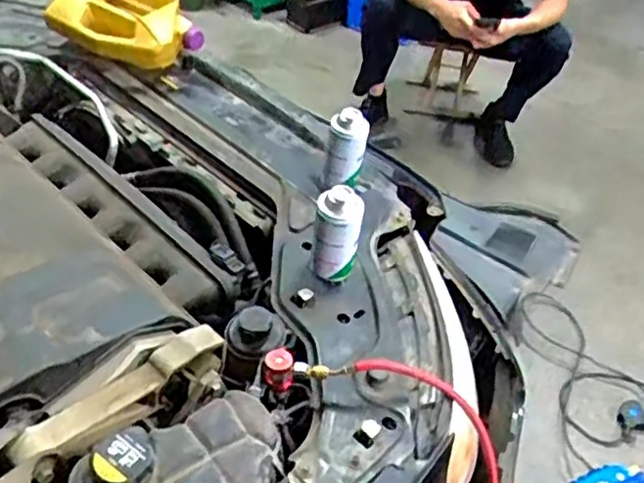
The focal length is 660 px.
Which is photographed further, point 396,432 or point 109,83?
point 109,83

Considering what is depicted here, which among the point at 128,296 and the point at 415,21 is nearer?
the point at 128,296

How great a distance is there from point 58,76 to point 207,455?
96.4 cm

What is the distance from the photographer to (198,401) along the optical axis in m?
0.755

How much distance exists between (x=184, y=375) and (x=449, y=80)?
2.384 m

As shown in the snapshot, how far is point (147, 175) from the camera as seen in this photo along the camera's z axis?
113.0cm

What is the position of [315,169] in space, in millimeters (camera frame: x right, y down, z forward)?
(-11, -129, 1175)

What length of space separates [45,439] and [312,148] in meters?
0.730

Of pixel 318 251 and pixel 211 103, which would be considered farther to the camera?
pixel 211 103

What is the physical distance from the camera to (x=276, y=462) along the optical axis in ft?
2.336

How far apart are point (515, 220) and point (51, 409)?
169.6 cm

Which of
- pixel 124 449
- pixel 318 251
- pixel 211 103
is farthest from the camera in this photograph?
pixel 211 103

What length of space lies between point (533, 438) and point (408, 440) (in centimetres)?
98.9

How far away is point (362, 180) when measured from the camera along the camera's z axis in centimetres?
113.7

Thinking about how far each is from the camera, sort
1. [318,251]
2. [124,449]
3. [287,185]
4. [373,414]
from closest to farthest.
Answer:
1. [124,449]
2. [373,414]
3. [318,251]
4. [287,185]

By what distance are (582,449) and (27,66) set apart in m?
1.551

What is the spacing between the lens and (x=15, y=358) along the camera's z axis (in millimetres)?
678

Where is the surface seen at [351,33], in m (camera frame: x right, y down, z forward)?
(0.122, -0.848, 2.679)

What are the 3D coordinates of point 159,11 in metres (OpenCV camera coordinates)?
(-0.366, -0.518, 1.476)

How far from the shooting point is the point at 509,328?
5.762ft

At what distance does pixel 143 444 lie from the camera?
2.104ft

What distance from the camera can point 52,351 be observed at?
27.22 inches

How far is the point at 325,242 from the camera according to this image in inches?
36.22
